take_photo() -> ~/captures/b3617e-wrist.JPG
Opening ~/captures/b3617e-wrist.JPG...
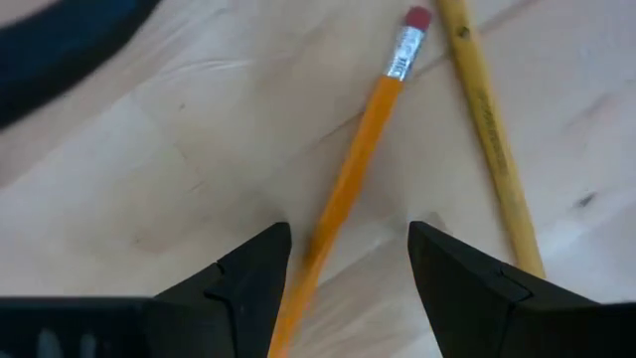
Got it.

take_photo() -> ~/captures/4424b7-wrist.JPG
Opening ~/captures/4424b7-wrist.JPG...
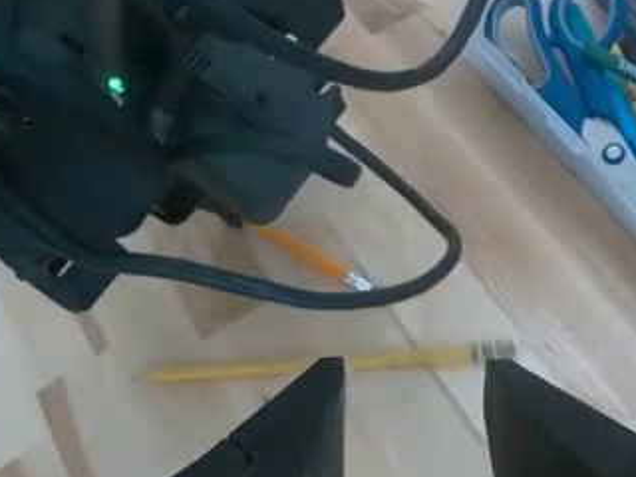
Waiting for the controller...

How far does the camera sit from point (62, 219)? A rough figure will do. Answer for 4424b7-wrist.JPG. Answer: 18 cm
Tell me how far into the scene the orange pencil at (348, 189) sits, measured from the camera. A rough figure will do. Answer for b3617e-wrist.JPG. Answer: 10 cm
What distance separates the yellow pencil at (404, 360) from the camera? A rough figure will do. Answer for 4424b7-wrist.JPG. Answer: 31 cm
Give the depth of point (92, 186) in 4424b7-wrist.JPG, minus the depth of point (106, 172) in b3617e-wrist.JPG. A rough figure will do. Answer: 8 cm
